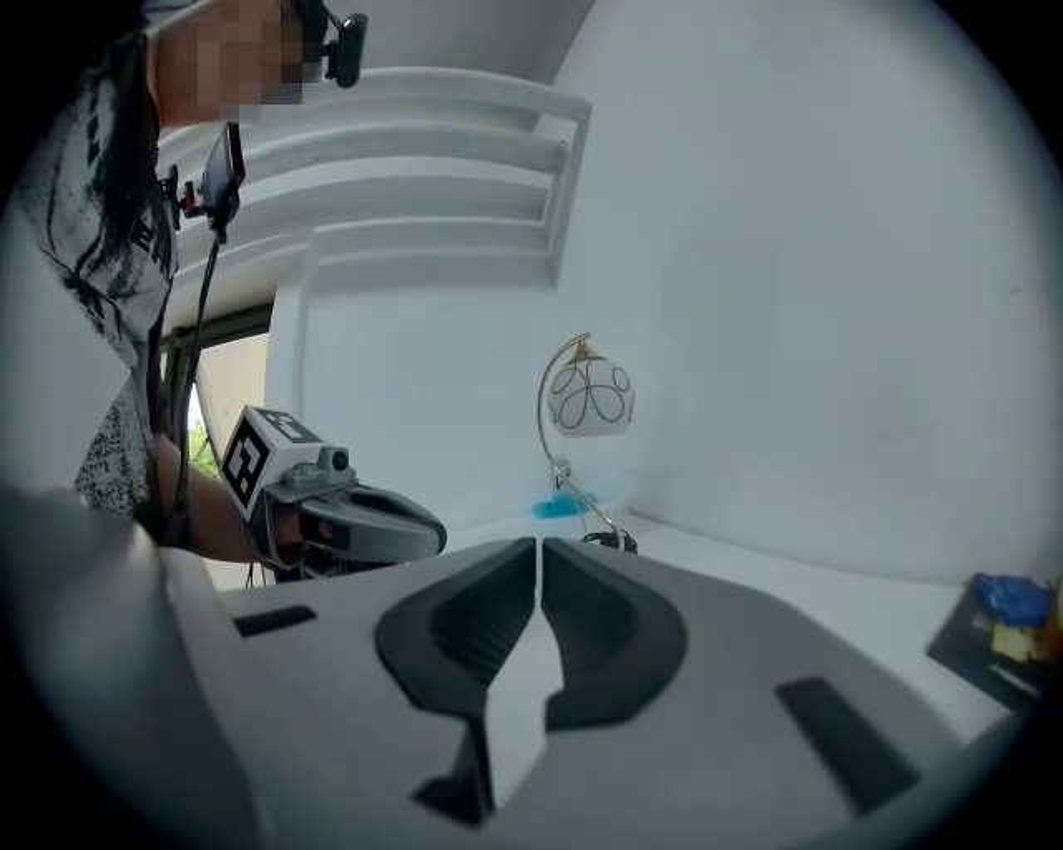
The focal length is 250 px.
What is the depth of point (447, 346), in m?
0.77
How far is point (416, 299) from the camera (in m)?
0.74
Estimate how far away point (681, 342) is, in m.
0.44
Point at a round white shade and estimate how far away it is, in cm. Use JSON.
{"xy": [588, 394], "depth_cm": 32.3}
